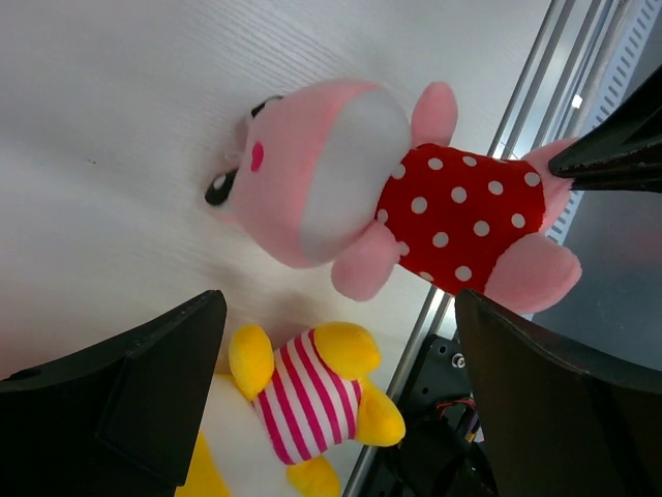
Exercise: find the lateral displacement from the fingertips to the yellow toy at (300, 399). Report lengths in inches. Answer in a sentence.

Measured left/right from the fingertips, the yellow toy at (300, 399) sits 0.9 in left.

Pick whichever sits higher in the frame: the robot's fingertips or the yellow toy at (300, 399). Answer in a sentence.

In the frame, the robot's fingertips appear higher than the yellow toy at (300, 399).

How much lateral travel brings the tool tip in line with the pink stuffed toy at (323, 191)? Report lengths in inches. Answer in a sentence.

To be in line with the pink stuffed toy at (323, 191), the fingertips should slide 0.3 in left.

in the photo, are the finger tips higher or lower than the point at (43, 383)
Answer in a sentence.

The finger tips are higher in the photo.

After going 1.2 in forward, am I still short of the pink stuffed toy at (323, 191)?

yep

